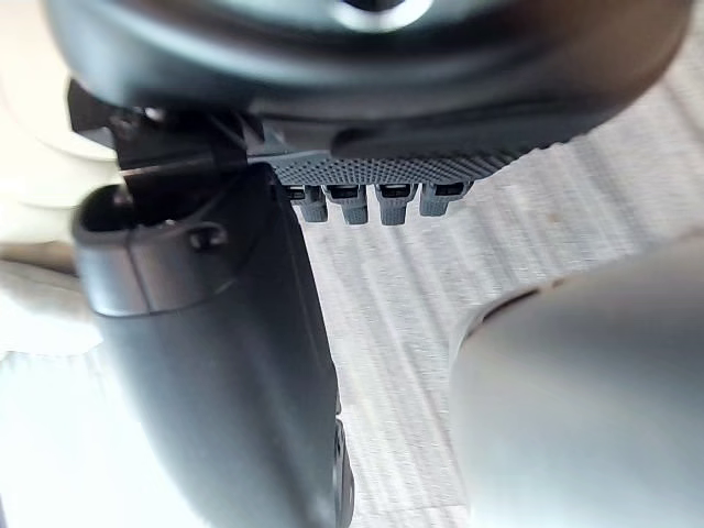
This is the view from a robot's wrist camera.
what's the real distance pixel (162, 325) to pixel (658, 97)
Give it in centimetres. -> It comes to 67.1 cm.
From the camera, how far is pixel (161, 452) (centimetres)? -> That's 5.0 cm.
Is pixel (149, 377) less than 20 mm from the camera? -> No.
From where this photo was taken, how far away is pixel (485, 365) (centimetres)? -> Roughly 17.2 cm.
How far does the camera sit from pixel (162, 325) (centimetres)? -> Roughly 4.3 cm from the viewpoint.
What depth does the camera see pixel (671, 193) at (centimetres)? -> The depth is 46.0 cm.
